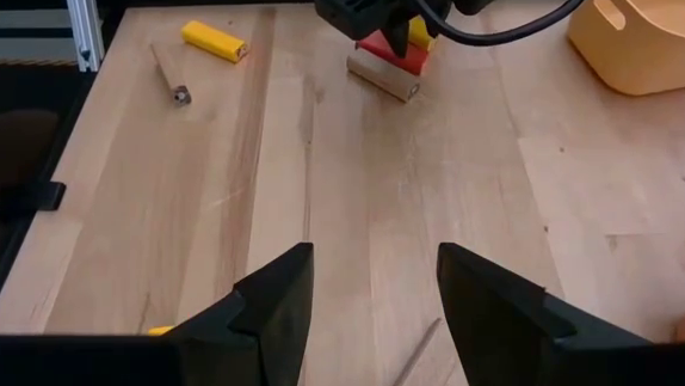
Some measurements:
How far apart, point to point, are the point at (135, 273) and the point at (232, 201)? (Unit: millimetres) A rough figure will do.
90 millimetres

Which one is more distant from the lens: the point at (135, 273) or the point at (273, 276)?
The point at (135, 273)

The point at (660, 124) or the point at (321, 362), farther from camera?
The point at (660, 124)

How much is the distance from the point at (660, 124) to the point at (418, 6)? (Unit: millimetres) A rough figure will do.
264 millimetres

